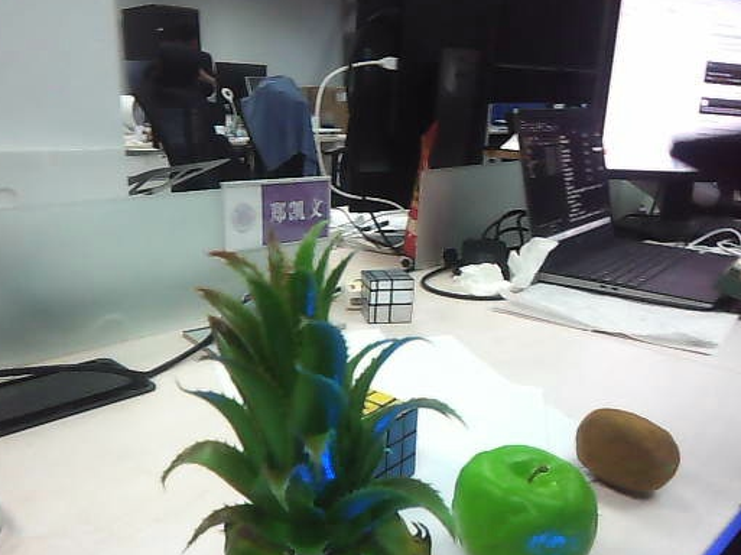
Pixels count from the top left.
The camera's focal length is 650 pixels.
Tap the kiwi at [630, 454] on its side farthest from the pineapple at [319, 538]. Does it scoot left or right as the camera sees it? left
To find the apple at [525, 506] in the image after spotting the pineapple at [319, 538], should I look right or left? right
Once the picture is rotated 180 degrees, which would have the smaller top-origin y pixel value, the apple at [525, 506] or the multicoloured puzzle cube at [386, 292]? the apple
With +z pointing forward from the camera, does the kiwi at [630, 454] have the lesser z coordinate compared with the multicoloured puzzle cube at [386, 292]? yes
